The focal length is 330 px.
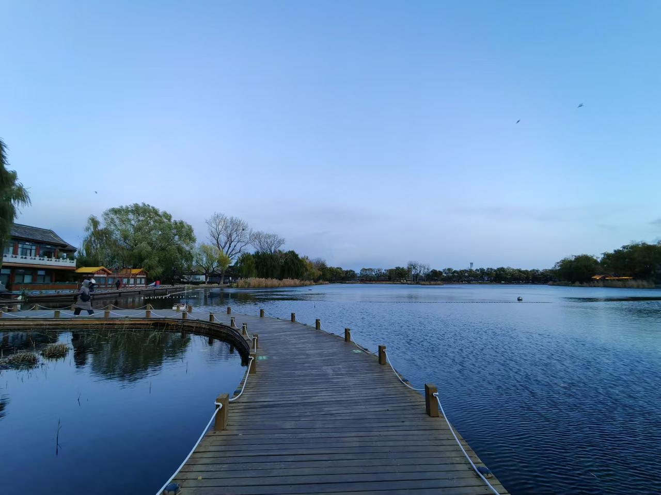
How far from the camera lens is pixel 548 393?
8859 mm

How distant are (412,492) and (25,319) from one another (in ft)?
69.2

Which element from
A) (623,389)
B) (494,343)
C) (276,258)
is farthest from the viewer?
(276,258)

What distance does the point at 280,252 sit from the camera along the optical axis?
7519cm

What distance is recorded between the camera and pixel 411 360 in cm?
1195

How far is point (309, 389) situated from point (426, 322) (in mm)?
16679

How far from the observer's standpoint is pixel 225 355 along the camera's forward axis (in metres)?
13.0

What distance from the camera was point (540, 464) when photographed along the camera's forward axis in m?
5.48

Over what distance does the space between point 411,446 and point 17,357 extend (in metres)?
13.5

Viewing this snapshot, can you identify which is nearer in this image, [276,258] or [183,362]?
[183,362]

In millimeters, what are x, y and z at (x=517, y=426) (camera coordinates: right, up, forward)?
(3890, -3723, 6832)

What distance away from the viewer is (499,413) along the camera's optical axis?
24.5 ft

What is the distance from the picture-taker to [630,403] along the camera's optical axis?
816cm

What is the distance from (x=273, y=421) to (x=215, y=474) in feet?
5.11

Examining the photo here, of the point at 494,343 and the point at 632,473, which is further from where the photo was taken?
the point at 494,343

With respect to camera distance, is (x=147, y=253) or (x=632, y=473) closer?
(x=632, y=473)

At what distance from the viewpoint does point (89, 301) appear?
17922 mm

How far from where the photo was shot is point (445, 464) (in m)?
4.06

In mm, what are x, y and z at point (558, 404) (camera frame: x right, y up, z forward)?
(5596, -3866, 8070)

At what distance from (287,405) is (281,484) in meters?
2.47

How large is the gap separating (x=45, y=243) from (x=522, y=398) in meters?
45.8

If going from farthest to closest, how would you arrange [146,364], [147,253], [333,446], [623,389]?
1. [147,253]
2. [146,364]
3. [623,389]
4. [333,446]

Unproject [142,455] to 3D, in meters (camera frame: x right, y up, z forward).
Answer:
(-3.34, -3.70, 5.85)
